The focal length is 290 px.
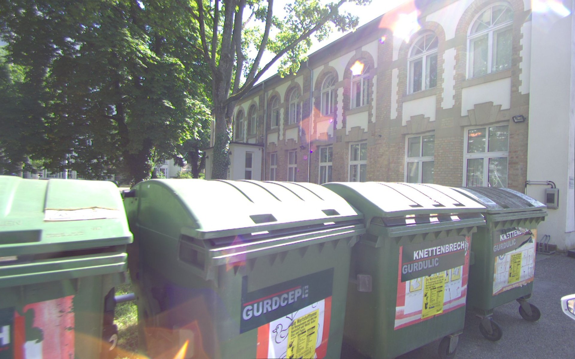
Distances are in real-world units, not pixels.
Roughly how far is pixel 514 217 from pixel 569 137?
640cm

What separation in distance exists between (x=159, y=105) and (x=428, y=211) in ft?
44.5

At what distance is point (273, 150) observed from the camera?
1877 cm

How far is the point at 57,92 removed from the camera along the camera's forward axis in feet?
44.4

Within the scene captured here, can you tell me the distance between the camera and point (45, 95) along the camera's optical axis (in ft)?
48.0

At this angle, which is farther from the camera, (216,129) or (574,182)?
(216,129)

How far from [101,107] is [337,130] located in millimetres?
11990

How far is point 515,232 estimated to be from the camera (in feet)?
10.1

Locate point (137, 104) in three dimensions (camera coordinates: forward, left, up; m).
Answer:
(12.90, 6.68, 3.25)

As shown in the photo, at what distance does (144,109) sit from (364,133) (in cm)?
953

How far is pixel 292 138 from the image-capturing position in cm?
1649

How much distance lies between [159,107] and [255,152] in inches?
283

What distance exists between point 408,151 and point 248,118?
43.2 feet

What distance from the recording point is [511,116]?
26.9 ft

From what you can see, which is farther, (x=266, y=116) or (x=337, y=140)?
(x=266, y=116)

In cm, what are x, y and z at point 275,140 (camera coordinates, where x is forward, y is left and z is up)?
(1824, 86, 245)

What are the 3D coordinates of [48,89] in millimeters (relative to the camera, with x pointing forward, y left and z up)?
(14564, 11911, 4360)

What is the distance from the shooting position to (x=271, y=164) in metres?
19.0

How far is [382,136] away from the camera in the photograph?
11.4 meters

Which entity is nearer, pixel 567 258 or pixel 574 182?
pixel 567 258

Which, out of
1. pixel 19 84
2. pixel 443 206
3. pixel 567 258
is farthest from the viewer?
pixel 19 84

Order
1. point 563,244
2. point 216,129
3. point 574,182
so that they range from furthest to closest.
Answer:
point 216,129 → point 574,182 → point 563,244

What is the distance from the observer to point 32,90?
502 inches
